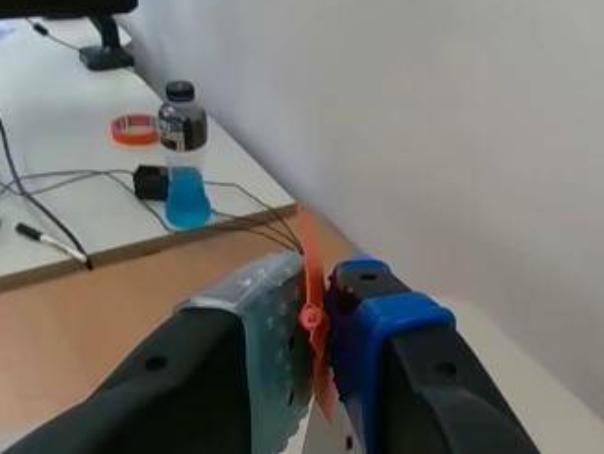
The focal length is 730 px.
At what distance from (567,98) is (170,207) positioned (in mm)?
659

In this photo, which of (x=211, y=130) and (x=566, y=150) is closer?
(x=566, y=150)

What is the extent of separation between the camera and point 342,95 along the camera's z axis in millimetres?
1052

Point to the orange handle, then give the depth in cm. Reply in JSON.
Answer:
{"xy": [313, 323], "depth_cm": 12.5}

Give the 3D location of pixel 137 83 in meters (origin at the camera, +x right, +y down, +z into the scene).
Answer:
(-0.340, -0.298, 1.587)

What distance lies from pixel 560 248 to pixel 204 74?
925mm

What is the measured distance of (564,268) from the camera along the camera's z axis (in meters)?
0.750

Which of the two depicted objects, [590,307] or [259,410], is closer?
[259,410]

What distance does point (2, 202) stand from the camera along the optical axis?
118.3 centimetres

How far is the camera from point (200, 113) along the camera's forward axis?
1059mm

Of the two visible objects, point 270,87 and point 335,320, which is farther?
point 270,87

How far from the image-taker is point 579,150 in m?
0.695

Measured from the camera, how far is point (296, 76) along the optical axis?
115.7 centimetres

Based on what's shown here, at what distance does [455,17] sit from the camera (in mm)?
806

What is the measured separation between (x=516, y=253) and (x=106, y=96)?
0.994 metres

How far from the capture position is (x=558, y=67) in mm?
693

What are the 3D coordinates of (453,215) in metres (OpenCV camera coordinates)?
(0.190, -0.015, 0.894)

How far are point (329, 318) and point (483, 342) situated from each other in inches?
21.37
